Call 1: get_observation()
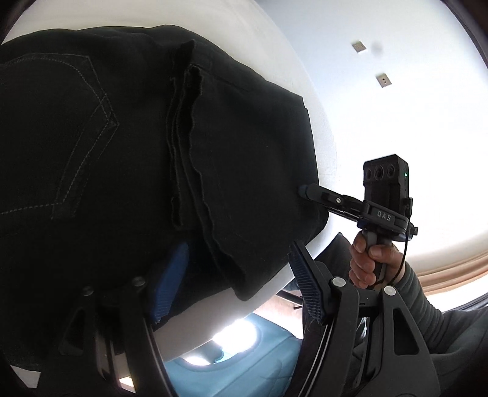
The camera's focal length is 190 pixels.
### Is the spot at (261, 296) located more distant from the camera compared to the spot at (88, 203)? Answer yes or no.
yes

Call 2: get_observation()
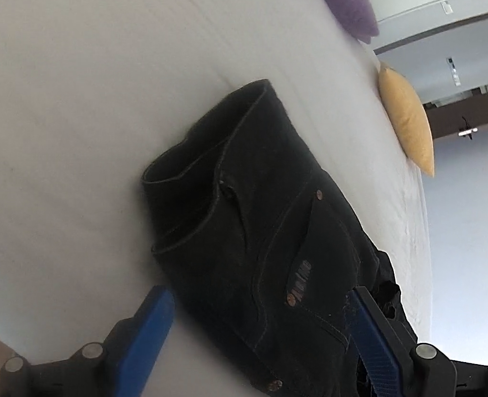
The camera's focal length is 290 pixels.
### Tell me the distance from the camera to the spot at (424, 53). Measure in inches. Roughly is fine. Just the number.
119

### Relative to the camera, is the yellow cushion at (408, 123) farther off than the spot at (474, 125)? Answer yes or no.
no

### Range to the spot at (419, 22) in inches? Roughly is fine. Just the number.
81

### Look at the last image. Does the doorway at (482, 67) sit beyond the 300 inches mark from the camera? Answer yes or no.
no

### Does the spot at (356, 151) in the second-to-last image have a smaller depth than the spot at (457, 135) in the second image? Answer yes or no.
yes

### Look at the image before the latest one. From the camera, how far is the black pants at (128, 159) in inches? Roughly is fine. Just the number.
4

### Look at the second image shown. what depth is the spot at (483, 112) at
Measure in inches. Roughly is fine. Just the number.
75

